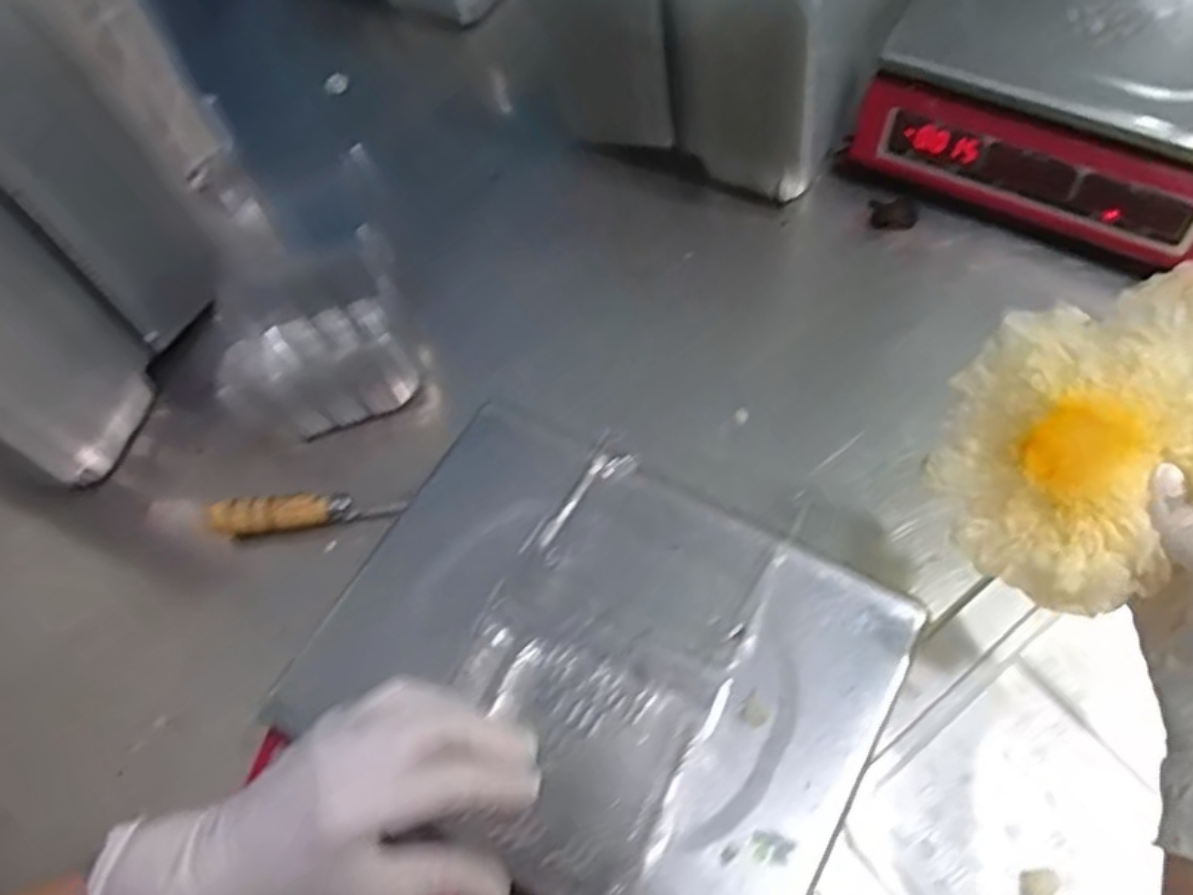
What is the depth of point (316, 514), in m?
0.594
